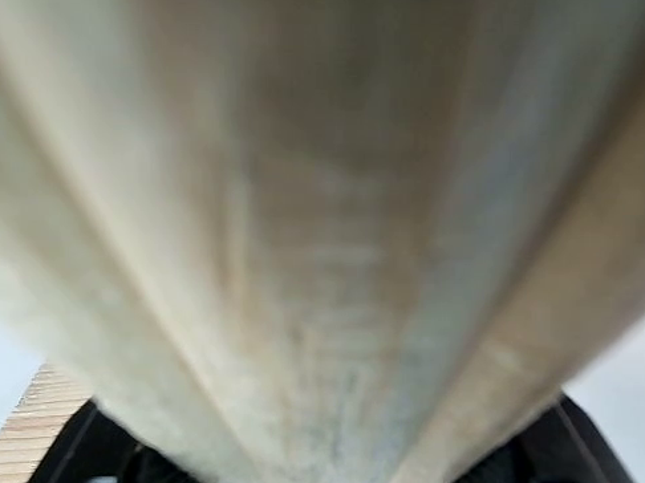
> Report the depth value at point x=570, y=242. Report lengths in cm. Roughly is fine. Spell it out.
Five centimetres
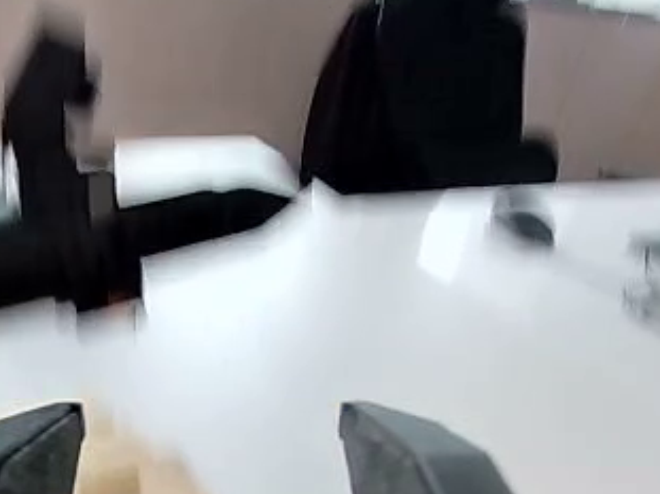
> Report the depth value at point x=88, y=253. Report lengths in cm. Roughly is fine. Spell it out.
Twenty-six centimetres
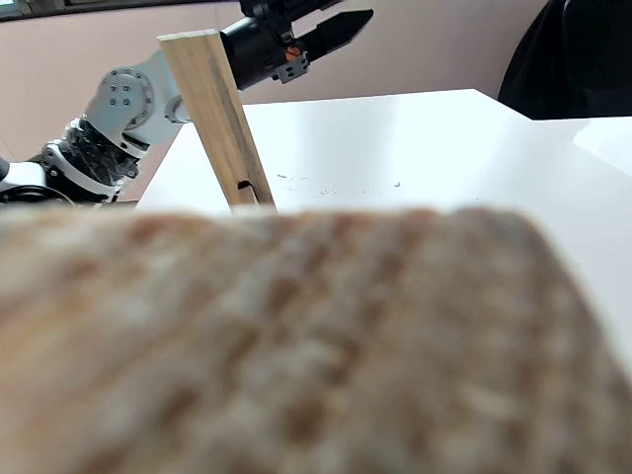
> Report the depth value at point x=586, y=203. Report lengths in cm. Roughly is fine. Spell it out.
Forty-two centimetres
